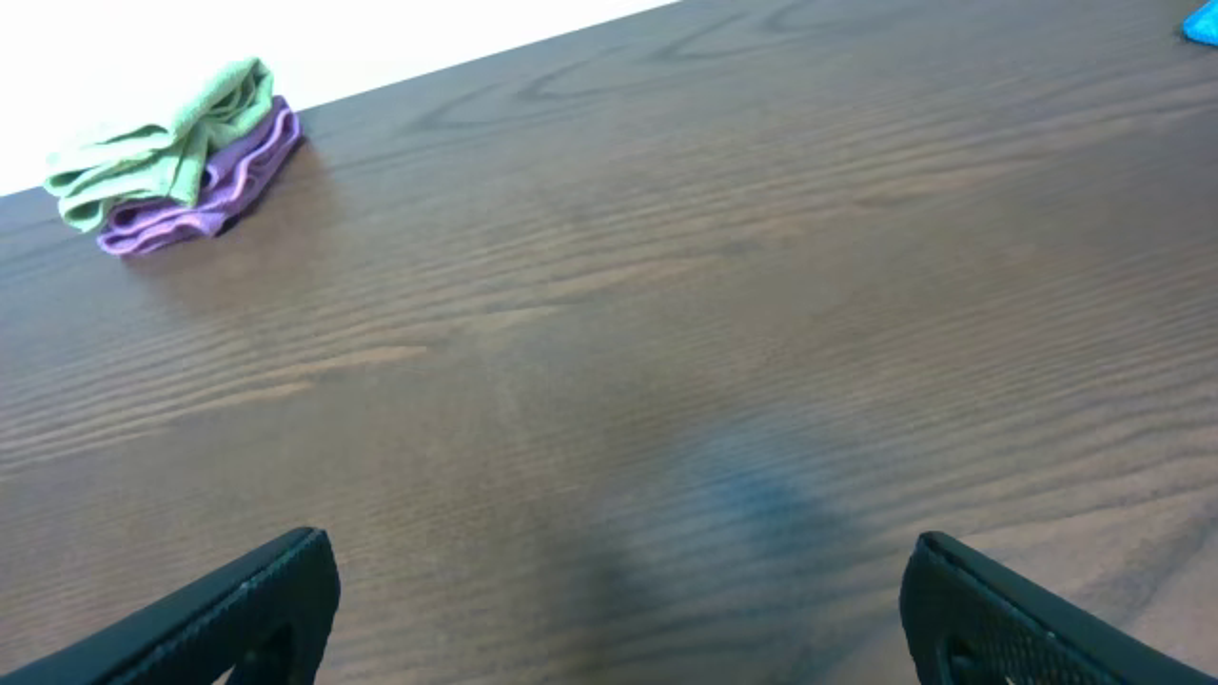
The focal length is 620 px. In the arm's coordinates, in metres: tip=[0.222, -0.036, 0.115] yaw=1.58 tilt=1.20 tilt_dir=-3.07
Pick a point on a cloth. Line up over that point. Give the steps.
Cloth: at (137, 158)
Where the gripper would land: below the image
Offset right in the image ≈ -0.304 m
Offset up in the image ≈ 0.296 m
Image right, in the arm's axes = (cos(yaw), sin(yaw)) = (cos(1.58), sin(1.58)) = (-0.009, 1.000)
Image up, in the arm's axes = (-sin(yaw), cos(yaw)) = (-1.000, -0.009)
Move = offset right · image right + offset up · image up = -0.304 · (-0.009, 1.000) + 0.296 · (-1.000, -0.009) = (-0.293, -0.307) m
New position = tip + move = (0.222, -0.036) + (-0.293, -0.307) = (-0.071, -0.343) m
Distance to move = √((-0.293)² + (-0.307)²) = 0.424 m
Lined up before the move (within 0.02 m)? 0.424 ≥ 0.02, so no
